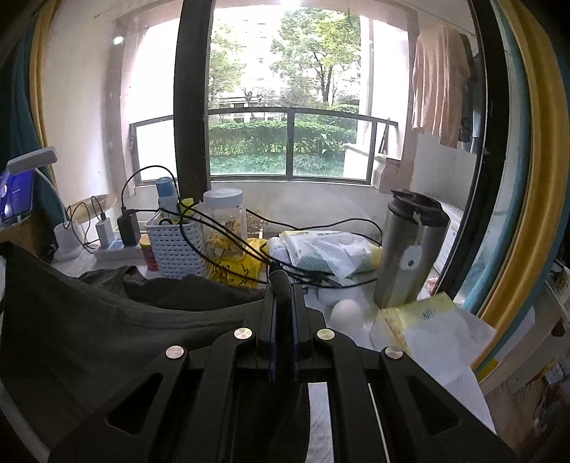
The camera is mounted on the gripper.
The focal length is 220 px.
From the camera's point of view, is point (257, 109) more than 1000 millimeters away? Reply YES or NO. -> YES
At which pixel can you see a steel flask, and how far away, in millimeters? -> (406, 249), 220 millimeters
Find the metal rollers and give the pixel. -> I can't find the metal rollers in this picture.
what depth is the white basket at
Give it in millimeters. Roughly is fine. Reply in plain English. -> 321 millimeters from the camera.
